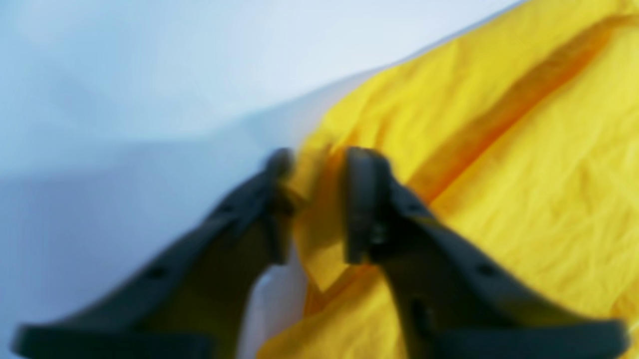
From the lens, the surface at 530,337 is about 4.3 cm away.
